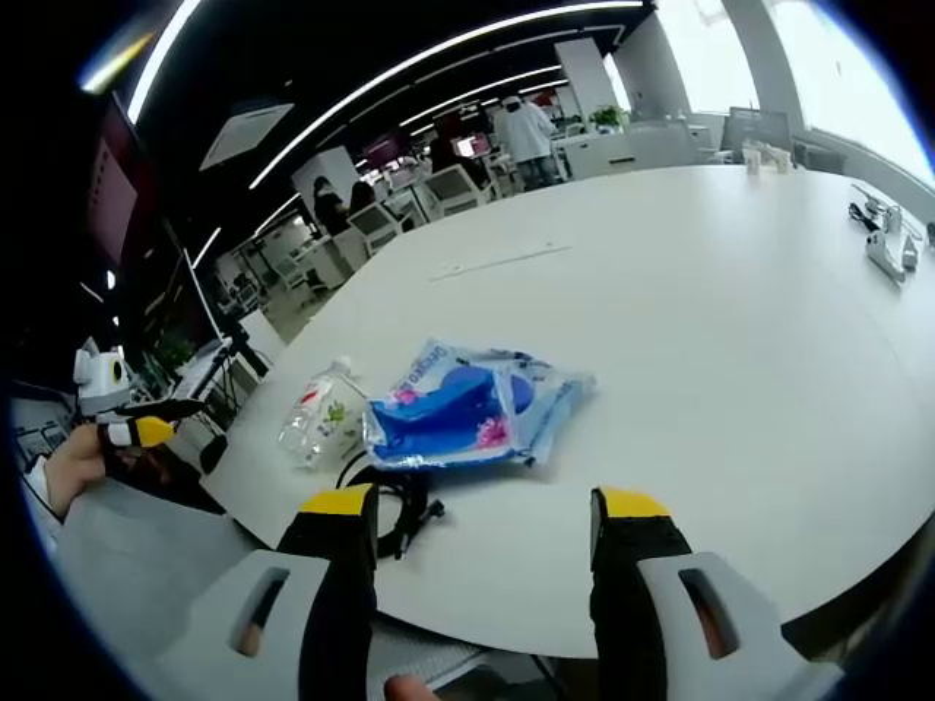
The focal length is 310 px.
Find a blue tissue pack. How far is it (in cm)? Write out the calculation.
Pixel: (469, 408)
Opposite edges: (368, 404), (577, 404)
Apparent size = 577 - 368 = 209 px
True size: about 19.5 cm
Distance = focal length * true size / apparent size = 310 * 19.5 / 209 = 28.9 cm
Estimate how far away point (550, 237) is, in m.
0.592
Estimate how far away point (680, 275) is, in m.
0.350
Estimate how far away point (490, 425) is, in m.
0.261
